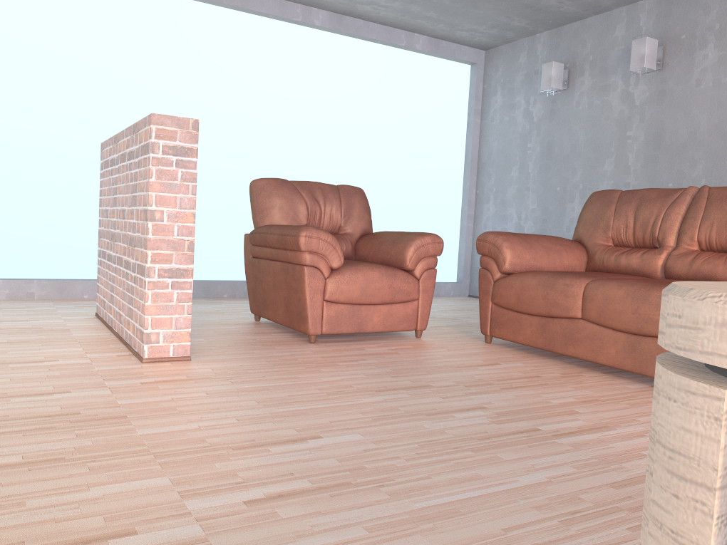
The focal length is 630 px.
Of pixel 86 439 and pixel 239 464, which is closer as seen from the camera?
pixel 239 464

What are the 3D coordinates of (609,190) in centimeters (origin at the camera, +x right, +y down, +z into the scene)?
(154, -51, 395)

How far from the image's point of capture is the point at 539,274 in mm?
3347

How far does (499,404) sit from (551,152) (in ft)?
12.2

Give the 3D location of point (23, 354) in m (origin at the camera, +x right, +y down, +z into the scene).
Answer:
(-1.47, 0.36, 2.74)

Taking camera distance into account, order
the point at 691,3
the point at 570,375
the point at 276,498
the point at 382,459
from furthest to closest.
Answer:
the point at 691,3 > the point at 570,375 > the point at 382,459 > the point at 276,498

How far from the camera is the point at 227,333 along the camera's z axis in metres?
3.53

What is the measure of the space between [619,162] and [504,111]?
1457mm

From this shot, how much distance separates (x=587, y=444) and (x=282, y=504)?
103 cm

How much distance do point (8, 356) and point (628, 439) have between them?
8.05 ft

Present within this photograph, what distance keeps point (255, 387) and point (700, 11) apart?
407 cm

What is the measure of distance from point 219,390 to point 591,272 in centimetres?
216

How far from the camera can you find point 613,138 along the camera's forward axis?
4.99 metres

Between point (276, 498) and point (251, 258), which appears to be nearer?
point (276, 498)

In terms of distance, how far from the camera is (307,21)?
5.32 meters

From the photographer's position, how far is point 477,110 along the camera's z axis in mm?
6321

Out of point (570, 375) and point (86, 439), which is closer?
point (86, 439)

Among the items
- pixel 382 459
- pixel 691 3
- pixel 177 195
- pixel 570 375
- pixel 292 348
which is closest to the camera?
pixel 382 459

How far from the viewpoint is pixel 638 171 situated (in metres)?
4.79

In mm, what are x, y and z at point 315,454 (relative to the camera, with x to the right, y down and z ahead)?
(-132, 499, 1728)

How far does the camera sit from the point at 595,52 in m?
5.15

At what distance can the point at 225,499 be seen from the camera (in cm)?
142

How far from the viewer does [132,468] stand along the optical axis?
61.6 inches
